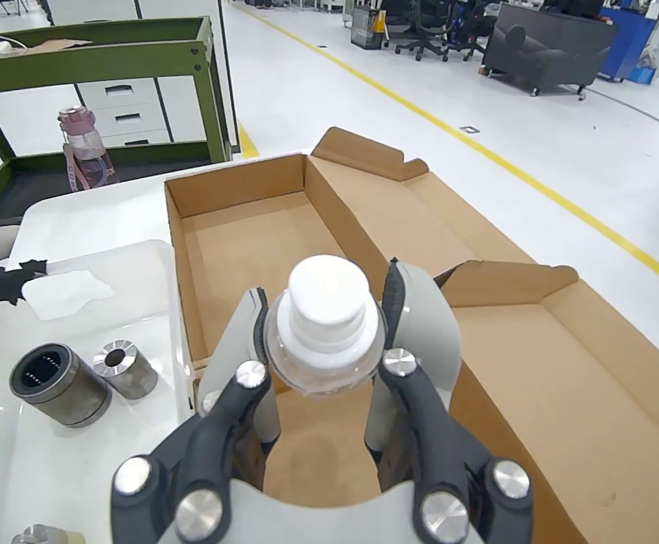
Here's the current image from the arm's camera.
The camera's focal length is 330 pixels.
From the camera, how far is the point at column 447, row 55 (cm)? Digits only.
395.4
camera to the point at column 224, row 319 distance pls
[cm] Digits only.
38.2
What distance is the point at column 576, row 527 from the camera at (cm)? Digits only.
18.5
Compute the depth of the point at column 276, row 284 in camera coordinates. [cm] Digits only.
41.8
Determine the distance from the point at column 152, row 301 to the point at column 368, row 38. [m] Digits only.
4.602
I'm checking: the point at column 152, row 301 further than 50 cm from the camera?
No.
